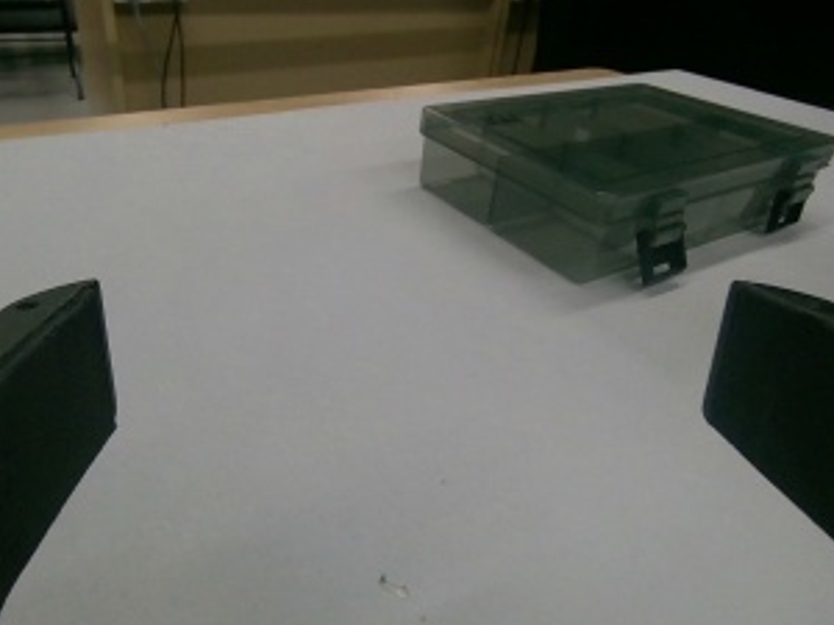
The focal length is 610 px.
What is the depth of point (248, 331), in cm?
23.3
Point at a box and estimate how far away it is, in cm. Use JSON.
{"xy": [612, 173], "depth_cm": 27.5}
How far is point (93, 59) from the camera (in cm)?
172.8
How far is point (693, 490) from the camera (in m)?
0.181
